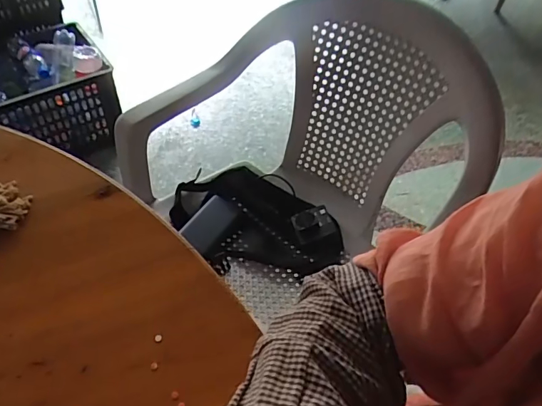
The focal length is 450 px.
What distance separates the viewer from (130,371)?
34.6cm

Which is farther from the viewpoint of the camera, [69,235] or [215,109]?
[215,109]

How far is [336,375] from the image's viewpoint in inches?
11.47

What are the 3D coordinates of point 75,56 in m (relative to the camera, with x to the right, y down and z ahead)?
(-0.569, -0.426, 1.284)

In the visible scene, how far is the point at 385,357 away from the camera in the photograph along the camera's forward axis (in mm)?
317

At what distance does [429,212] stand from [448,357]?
123.5cm

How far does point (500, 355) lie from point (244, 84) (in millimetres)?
1605

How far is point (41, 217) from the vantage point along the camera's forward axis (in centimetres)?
43.3

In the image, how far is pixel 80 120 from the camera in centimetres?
140.9

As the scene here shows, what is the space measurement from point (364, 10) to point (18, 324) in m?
0.71

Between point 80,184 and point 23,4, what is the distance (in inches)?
47.59

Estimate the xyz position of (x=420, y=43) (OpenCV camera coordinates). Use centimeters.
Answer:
(24.2, -25.9, 74.8)

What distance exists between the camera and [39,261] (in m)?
0.40

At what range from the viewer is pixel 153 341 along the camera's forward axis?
1.185 ft

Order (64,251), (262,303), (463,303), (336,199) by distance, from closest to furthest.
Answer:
(463,303), (64,251), (262,303), (336,199)

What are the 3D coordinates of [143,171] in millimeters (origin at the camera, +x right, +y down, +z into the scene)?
(-240, -60, 840)

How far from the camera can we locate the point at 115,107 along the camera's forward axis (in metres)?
1.42

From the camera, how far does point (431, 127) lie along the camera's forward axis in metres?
0.75

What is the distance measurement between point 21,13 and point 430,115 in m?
1.30

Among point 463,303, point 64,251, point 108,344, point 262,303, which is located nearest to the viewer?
point 463,303

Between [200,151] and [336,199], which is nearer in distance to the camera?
[336,199]

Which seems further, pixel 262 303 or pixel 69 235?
pixel 262 303

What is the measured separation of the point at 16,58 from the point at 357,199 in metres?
1.09
